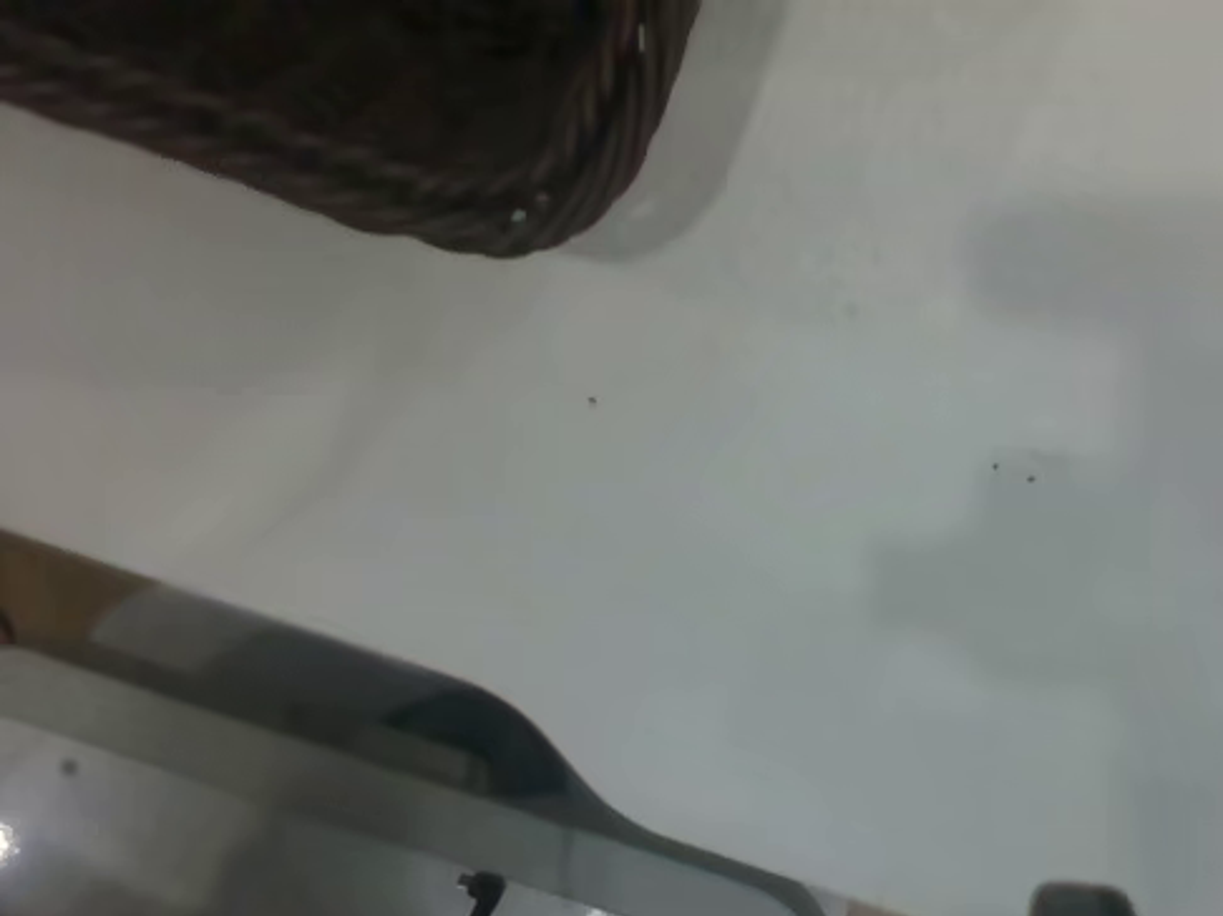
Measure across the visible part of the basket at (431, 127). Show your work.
Real size ≈ 11.2 cm
Opposite edges: (84, 129), (655, 129)
Size in the image = 655 - 84 = 571 px
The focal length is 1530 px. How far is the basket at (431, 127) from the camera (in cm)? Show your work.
Distance = focal length · real size / size in the image = 1530 · 11.2 / 571 = 30.0 cm
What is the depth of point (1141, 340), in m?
0.385
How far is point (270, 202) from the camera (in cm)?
39.8
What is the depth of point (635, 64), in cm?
29.1
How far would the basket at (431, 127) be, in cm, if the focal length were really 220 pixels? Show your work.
Distance = focal length · real size / size in the image = 220 · 11.2 / 571 = 4.3 cm
